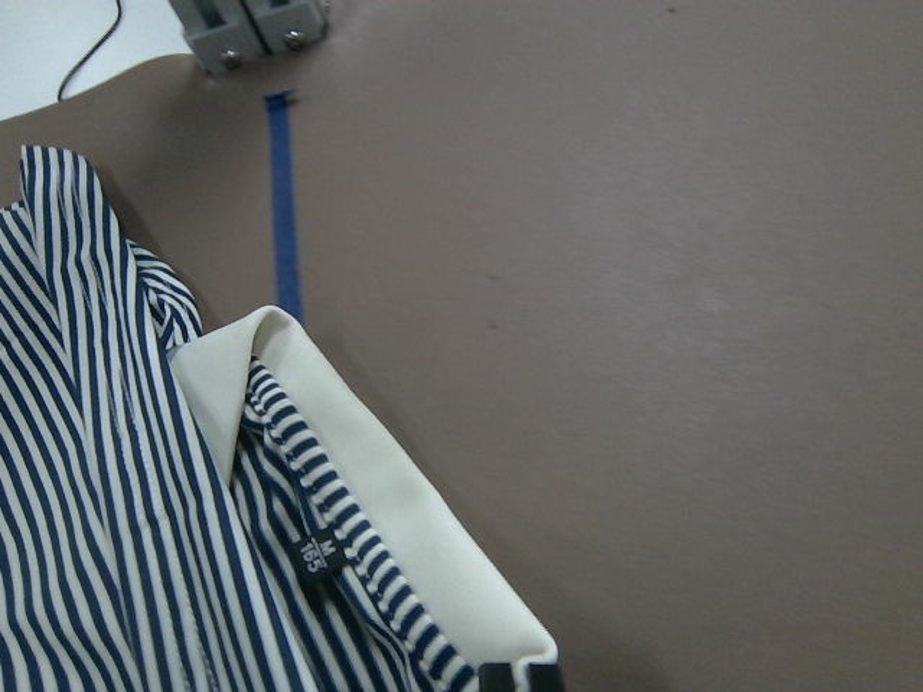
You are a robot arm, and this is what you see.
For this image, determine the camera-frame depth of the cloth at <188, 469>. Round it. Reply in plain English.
It's roughly 21 cm from the lens.
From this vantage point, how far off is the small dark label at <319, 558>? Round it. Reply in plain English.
Somewhere near 19 cm.
